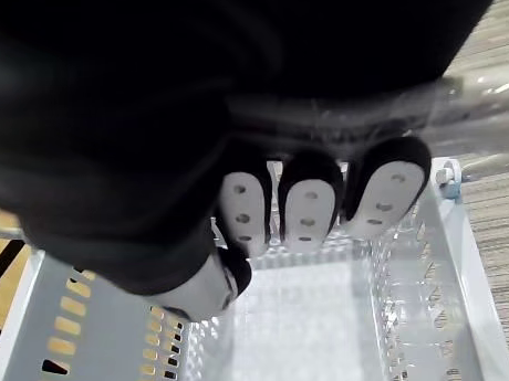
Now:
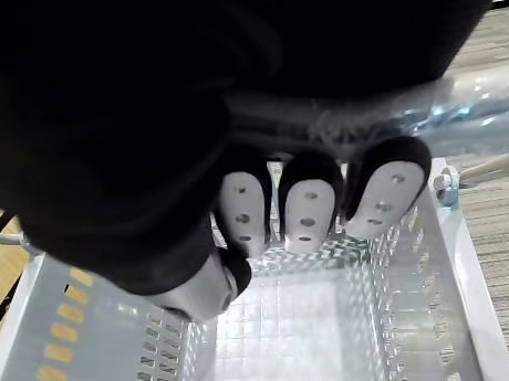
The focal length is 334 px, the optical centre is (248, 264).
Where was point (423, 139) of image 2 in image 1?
on the gripper
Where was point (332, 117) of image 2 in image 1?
on the gripper
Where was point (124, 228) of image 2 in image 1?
on the gripper
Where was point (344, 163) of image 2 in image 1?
on the gripper
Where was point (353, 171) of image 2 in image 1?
on the gripper
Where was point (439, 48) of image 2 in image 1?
on the gripper
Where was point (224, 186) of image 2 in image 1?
on the gripper
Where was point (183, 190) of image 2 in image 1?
on the gripper
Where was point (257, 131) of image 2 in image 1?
on the gripper
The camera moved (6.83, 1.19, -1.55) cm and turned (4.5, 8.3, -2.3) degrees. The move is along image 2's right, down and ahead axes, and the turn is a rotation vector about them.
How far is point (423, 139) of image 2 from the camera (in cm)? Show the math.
In image 1: it moves with the camera, so can't triangulate
Estimated depth ≈ 6.9 cm
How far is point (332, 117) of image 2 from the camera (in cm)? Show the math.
In image 1: it moves with the camera, so can't triangulate
Estimated depth ≈ 6.8 cm
